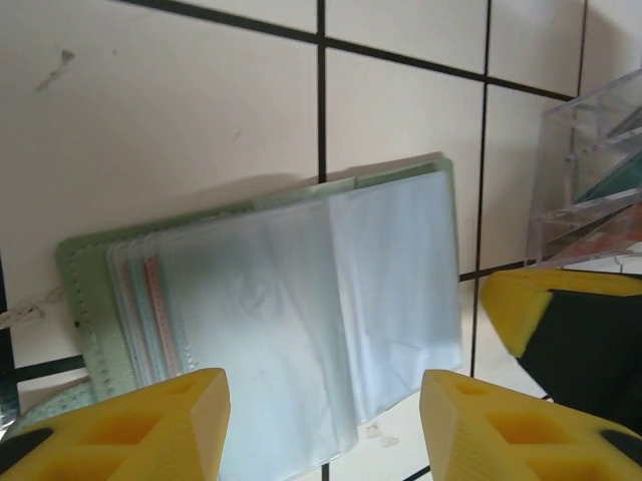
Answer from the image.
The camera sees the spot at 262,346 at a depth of 13.8 cm.
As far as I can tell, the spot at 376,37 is 15.5 cm from the camera.
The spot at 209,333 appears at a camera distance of 12.7 cm.
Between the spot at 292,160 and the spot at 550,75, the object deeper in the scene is the spot at 550,75.
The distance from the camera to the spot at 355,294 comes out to 16.0 cm.
